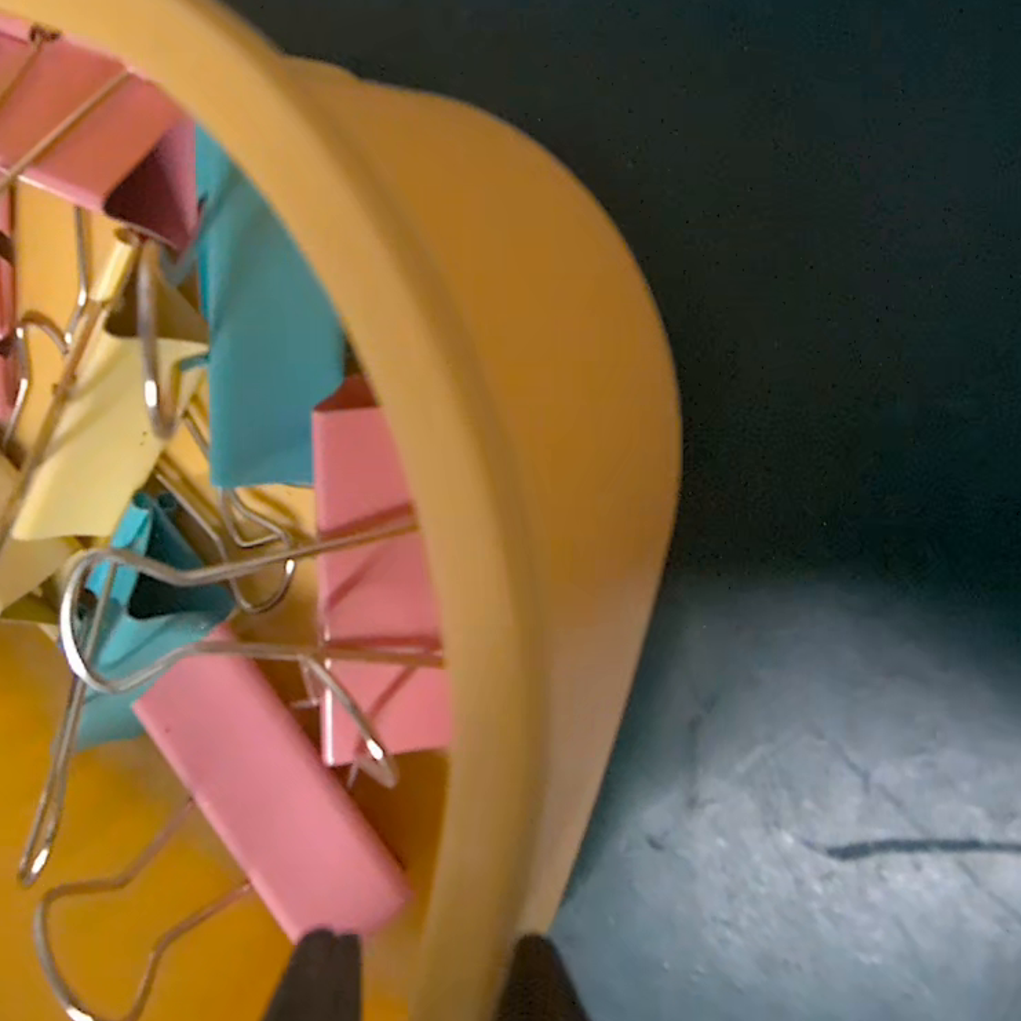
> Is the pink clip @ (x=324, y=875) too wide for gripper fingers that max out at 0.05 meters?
no
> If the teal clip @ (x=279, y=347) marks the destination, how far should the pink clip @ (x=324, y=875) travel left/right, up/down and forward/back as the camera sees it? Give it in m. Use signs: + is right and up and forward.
(-0.005, +0.074, -0.019)
